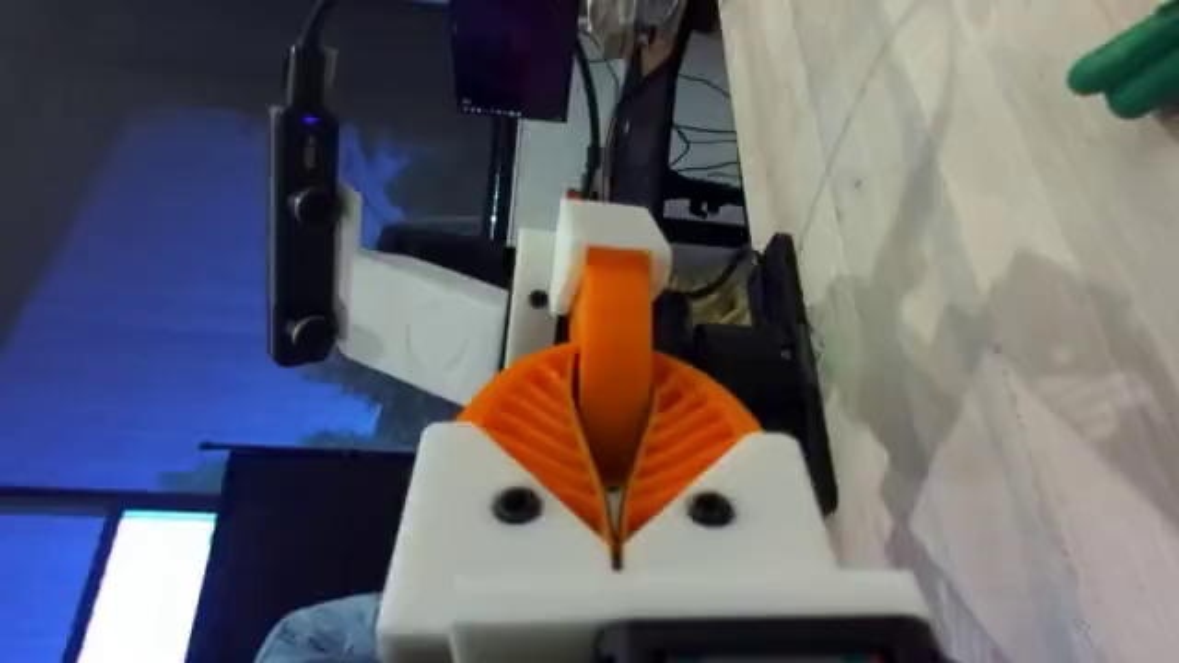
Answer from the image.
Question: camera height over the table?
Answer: ~19.7 centimeters

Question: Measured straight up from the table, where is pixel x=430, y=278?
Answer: ~23.4 centimeters

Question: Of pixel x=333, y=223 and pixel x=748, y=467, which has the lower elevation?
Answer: Pixel x=748, y=467

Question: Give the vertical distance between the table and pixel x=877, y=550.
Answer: ~0.0 centimeters

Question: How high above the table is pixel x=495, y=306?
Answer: ~20.3 centimeters

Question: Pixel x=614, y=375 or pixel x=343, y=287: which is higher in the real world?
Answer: Pixel x=343, y=287

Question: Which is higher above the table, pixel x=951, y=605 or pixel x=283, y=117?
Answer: Pixel x=283, y=117

